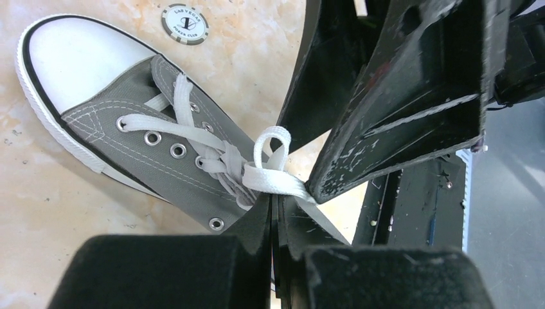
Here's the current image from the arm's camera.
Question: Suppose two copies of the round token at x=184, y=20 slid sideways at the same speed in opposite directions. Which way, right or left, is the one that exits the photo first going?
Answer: left

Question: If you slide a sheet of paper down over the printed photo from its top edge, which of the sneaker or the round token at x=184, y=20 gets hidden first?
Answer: the round token

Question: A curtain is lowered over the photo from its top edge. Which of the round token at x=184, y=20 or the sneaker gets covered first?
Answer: the round token

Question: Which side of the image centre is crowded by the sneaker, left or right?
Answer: left

